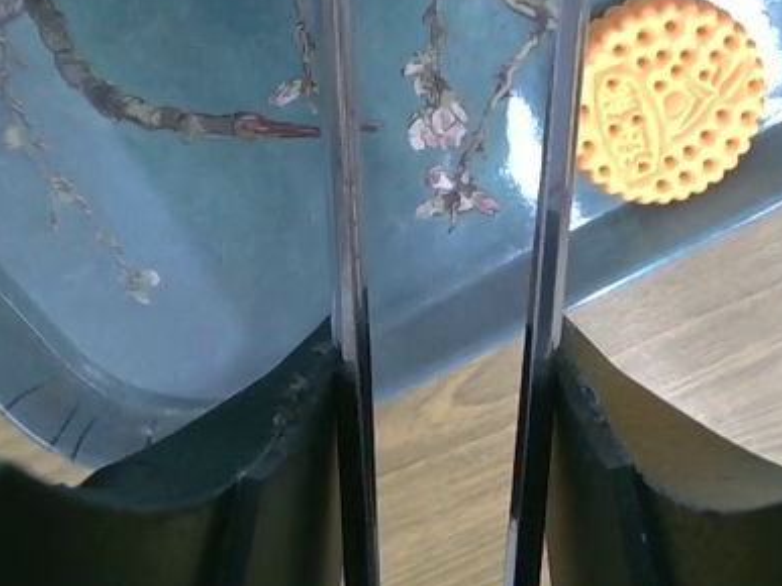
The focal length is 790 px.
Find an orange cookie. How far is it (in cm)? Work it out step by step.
Location: (671, 104)
Opposite edges: (580, 99), (762, 99)
Apparent size = 762 - 580 = 182 px
Actual size ≈ 4.2 cm
Distance = focal length · actual size / apparent size = 790 · 4.2 / 182 = 18.2 cm
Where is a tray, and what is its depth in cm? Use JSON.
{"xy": [65, 150], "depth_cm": 18.7}
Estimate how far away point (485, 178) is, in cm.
19.5
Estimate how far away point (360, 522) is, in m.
0.124
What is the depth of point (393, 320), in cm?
21.1
